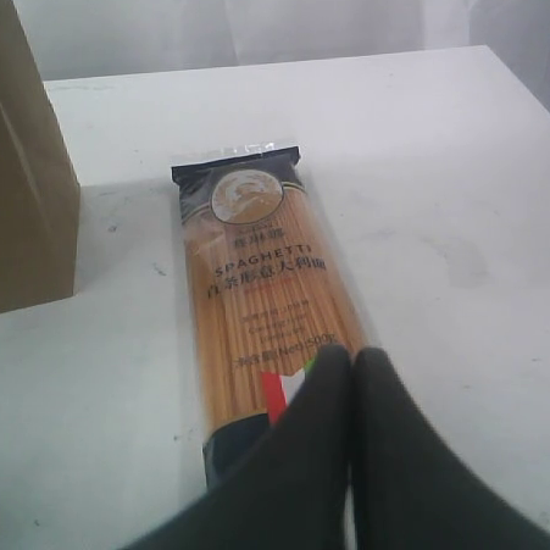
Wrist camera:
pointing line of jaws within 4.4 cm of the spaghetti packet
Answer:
No
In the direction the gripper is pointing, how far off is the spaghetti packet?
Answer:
20 cm
